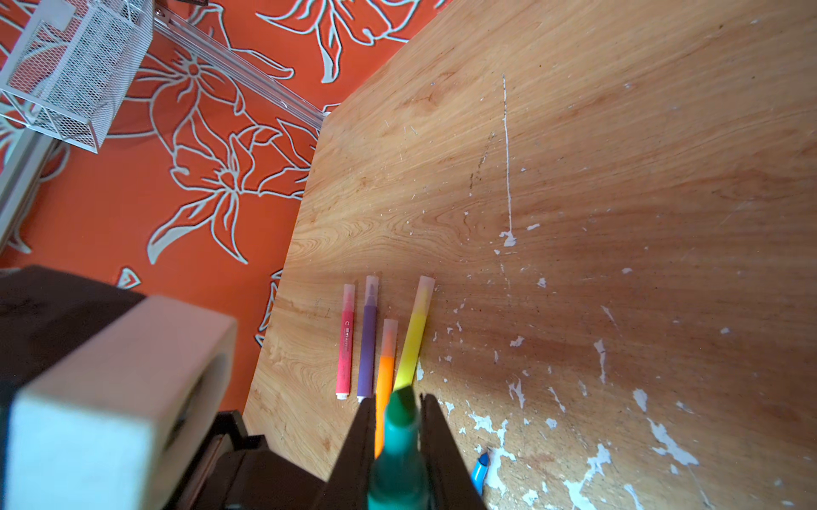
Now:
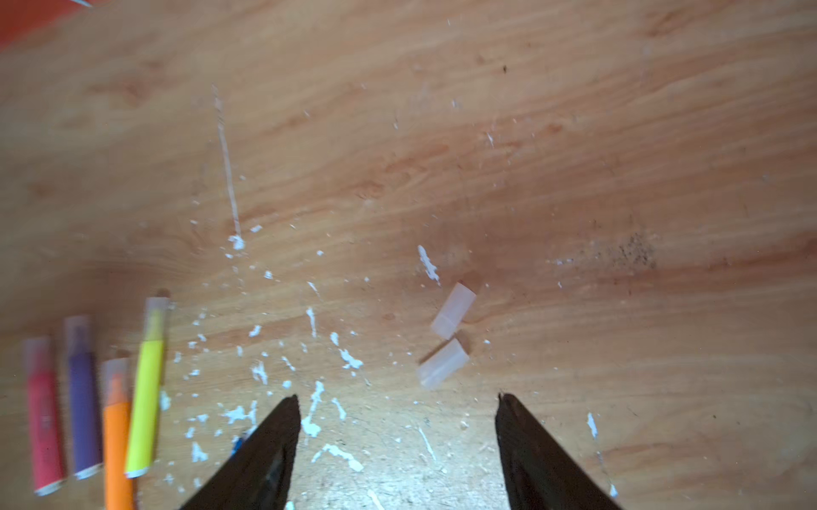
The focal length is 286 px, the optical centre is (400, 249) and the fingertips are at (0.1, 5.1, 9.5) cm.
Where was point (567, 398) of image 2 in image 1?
out of view
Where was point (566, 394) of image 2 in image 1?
out of view
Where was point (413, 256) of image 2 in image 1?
out of view
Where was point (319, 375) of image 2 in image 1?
[605, 438]
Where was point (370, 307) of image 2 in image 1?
[727, 378]
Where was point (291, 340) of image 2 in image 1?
[564, 372]
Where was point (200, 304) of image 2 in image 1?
[461, 294]
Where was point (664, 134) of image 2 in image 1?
out of view
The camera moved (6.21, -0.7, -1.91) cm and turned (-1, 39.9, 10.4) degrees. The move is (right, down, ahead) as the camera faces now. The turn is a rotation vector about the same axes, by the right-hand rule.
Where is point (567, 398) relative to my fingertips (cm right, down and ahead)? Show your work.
Match in image 1: out of view, so can't triangulate
Estimated depth ≈ 18.3 cm
Right of the camera ≈ 10.7 cm
Down from the camera ≈ 9.0 cm
From the fingertips = (right, down, depth) − fingertips = (10.7, 9.0, 18.3) − (0.1, 5.1, 9.5) = (10.6, 3.9, 8.8) cm
Would the fingertips close on that exact spot? no
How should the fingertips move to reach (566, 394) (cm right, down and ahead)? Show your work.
Match in image 1: out of view, so can't triangulate
Estimated depth ≈ 18.3 cm
Right of the camera ≈ 10.7 cm
Down from the camera ≈ 8.7 cm
From the fingertips = (right, down, depth) − fingertips = (10.7, 8.7, 18.3) − (0.1, 5.1, 9.5) = (10.6, 3.6, 8.8) cm
Would the fingertips close on that exact spot? no
